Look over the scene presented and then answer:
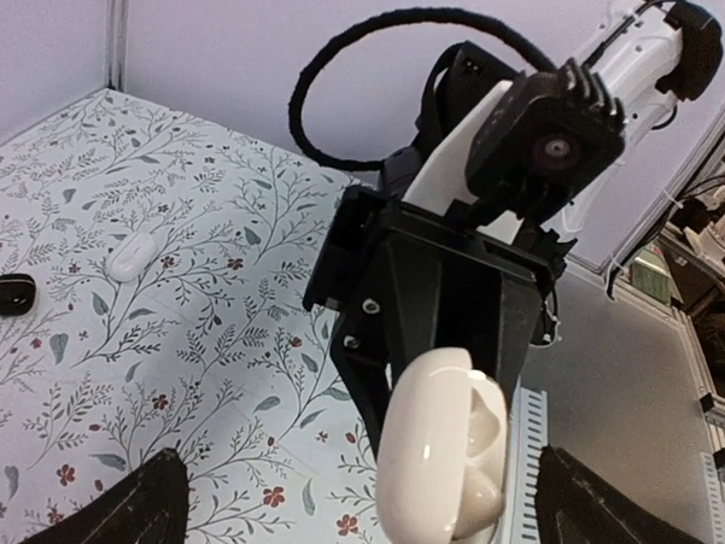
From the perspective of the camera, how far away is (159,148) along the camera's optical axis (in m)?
0.54

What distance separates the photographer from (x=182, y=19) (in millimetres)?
574

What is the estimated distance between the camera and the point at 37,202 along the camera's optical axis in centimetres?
39.9

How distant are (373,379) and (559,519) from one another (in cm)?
9.0

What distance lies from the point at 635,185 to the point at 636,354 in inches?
10.82

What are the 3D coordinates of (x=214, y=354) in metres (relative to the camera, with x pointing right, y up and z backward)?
(-0.136, -0.076, -0.358)

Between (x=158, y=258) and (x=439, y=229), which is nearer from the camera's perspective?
(x=439, y=229)

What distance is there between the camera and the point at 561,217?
37.4cm

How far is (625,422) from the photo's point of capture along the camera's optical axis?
44.7 cm

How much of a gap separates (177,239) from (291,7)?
1.285 ft

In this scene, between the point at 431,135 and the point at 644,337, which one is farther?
the point at 644,337

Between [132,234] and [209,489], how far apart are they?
10.59 inches

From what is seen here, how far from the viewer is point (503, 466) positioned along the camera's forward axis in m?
0.10

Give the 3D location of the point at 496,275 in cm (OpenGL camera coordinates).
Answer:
(5.0, -0.1, -15.0)

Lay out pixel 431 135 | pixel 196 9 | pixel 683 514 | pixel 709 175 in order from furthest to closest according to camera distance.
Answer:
pixel 196 9 > pixel 709 175 > pixel 683 514 > pixel 431 135

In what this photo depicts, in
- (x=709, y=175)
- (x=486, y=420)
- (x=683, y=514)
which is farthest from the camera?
(x=709, y=175)

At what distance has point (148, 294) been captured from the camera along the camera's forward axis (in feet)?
1.23

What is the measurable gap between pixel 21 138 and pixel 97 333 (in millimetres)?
410

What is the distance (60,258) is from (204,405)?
0.23 m

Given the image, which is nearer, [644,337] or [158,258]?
[158,258]

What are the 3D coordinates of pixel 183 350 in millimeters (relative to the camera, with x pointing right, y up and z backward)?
(-163, -72, -349)

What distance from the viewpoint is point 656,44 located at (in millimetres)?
215

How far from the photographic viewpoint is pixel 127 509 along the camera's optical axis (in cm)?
6.5
